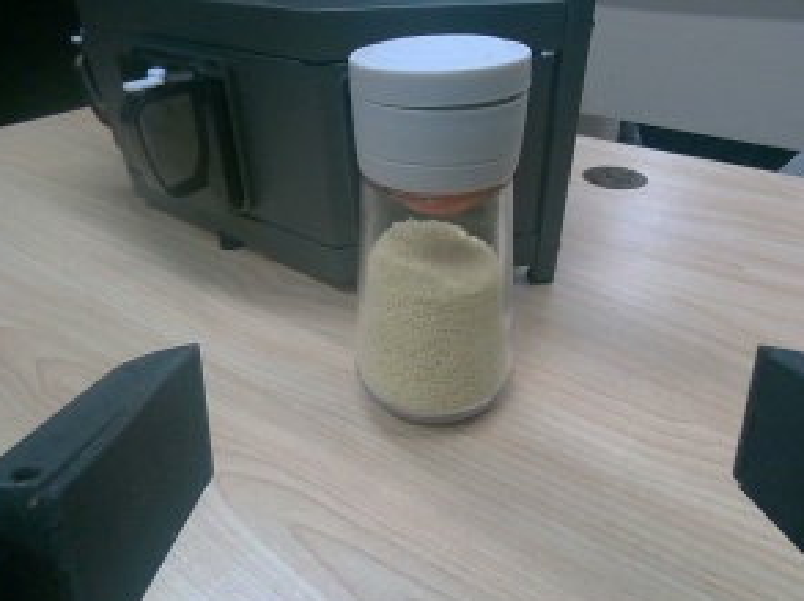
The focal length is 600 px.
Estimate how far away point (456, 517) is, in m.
0.223
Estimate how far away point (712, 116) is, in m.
1.446
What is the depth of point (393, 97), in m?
0.185
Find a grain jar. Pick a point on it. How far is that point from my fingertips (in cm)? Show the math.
Where the fingertips would meet: at (464, 375), depth ≈ 11.2 cm
Grain jar: at (437, 229), depth ≈ 21.4 cm
Ahead = object depth - fingertip depth = 21.4 - 11.2 = 10.2 cm
Right of the fingertips ≈ -0.2 cm
Down from the fingertips ≈ -4.5 cm
Total distance = sqrt(ahead^2 + right^2 + down^2) = sqrt(10.2^2 + (-0.2)^2 + (-4.5)^2) = 11.2 cm
